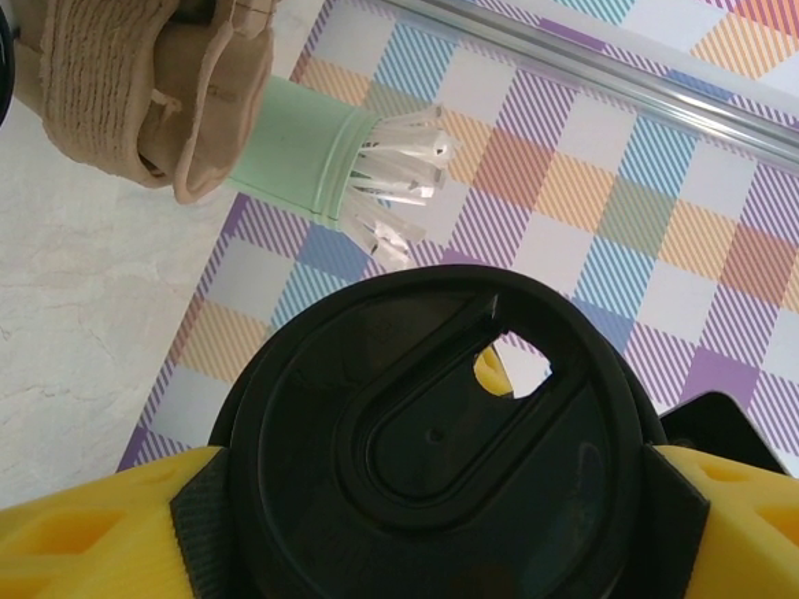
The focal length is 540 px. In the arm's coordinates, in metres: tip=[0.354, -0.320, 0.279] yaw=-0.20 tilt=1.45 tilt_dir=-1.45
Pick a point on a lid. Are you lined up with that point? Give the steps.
Lid: pixel (388, 479)
Where the gripper would land if it went straight down: (399, 463)
Gap right in the picture ≈ -0.002 m
Gap up in the picture ≈ 0.004 m
Picture right, in the arm's axes = (cos(yaw), sin(yaw)) = (cos(-0.20), sin(-0.20)) = (0.980, -0.199)
Picture up, in the arm's axes = (-sin(yaw), cos(yaw)) = (0.199, 0.980)
Move = gap right × picture right + gap up × picture up = -0.002 × (0.980, -0.199) + 0.004 × (0.199, 0.980) = (-0.001, 0.004) m
New position = tip + move = (0.354, -0.320) + (-0.001, 0.004) = (0.353, -0.316) m
Distance to move = √((-0.001)² + 0.004²) = 0.004 m
Lined up (within 0.02 m)? 0.004 < 0.02, so yes
